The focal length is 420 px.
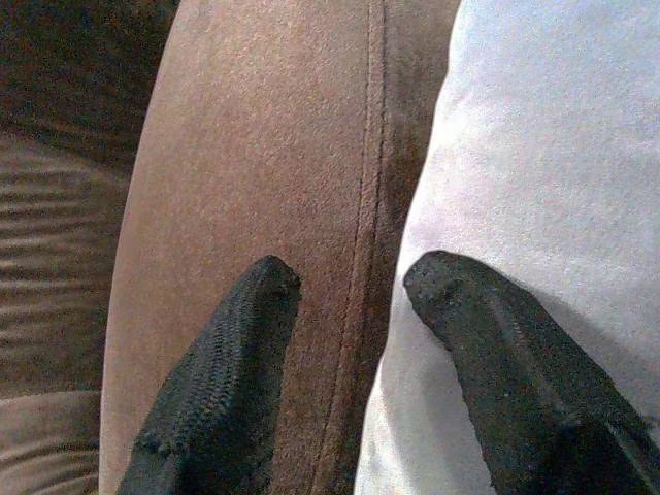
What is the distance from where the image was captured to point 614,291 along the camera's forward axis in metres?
0.083

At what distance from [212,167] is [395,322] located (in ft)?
0.484

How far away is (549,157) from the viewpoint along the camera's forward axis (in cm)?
10.3

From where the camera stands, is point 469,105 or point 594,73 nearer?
point 594,73

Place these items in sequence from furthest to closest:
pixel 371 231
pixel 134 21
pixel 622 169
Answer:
pixel 134 21 → pixel 371 231 → pixel 622 169

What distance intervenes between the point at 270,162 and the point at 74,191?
51.4 centimetres

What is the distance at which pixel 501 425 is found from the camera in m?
0.068

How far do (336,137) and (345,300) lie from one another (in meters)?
0.069

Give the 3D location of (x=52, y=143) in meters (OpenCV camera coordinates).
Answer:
(-0.388, -0.142, 0.582)

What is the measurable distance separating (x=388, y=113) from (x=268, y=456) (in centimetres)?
14.5

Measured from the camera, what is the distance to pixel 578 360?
0.065m

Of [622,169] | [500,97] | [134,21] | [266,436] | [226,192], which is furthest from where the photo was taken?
[134,21]

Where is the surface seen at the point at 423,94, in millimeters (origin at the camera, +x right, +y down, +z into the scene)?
(41, -68, 190)

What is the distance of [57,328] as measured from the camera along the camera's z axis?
525 millimetres

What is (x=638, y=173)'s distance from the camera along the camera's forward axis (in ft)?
0.296

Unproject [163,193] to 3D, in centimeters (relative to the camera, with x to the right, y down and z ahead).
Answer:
(-10.6, -3.3, 26.5)

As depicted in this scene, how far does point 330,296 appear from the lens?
0.160 m

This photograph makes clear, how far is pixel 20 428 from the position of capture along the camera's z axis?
1.498 ft

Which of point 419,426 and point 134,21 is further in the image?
point 134,21

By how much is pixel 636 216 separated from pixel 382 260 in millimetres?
85

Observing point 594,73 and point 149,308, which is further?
point 149,308

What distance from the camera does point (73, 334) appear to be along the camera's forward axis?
0.531m
